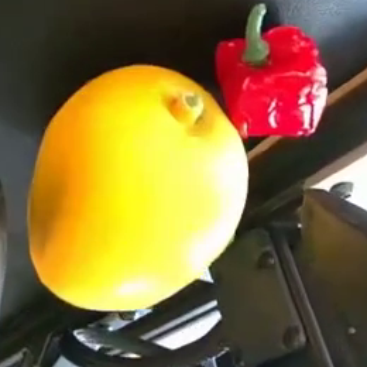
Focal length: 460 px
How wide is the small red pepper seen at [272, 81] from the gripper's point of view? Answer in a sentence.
The small red pepper seen at [272, 81] has a width of 24 mm.
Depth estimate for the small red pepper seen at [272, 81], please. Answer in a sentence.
The small red pepper seen at [272, 81] has a depth from the camera of 108 mm.
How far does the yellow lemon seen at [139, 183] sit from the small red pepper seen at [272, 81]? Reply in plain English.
Straight-line distance, the small red pepper seen at [272, 81] to the yellow lemon seen at [139, 183]: 40 mm.
